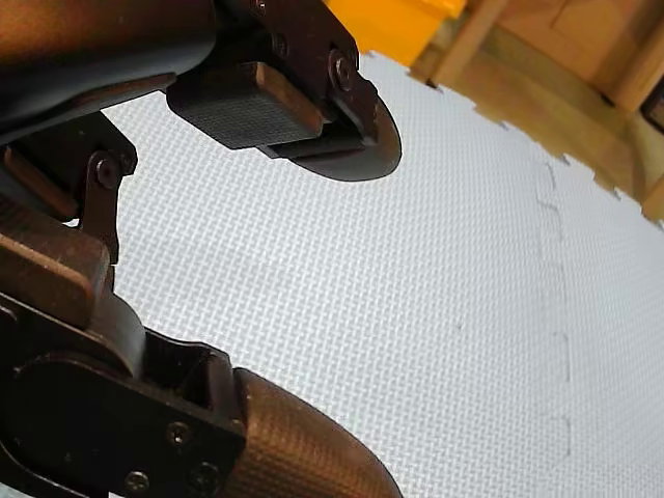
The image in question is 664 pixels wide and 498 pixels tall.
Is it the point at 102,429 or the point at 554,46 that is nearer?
the point at 102,429

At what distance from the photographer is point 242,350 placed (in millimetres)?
280

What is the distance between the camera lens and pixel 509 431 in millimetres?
306

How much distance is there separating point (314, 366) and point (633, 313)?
257 millimetres

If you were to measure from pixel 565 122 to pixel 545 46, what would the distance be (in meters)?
0.480

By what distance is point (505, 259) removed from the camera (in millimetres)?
391

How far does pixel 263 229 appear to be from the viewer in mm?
330

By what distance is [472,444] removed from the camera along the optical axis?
293 mm

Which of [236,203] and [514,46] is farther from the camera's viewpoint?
[514,46]

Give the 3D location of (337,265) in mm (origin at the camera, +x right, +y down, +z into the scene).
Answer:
(27, -9, 333)

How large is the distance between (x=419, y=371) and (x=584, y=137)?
7.368ft

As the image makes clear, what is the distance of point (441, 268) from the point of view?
36.2 centimetres

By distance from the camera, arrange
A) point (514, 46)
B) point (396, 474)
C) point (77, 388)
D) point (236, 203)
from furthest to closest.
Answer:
point (514, 46) → point (236, 203) → point (396, 474) → point (77, 388)

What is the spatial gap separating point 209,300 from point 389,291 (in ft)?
0.305

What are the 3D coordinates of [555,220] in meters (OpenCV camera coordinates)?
(0.188, -0.044, 0.446)

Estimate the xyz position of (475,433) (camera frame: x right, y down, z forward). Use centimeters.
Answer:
(8.7, 6.7, 29.8)

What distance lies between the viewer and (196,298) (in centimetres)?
28.8

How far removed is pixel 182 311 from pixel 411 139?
8.79 inches

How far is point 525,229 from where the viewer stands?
0.421m

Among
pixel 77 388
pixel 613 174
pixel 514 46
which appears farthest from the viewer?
pixel 514 46

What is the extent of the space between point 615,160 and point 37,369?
253.0 centimetres

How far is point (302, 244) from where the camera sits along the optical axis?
0.333 m

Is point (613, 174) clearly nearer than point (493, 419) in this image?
No
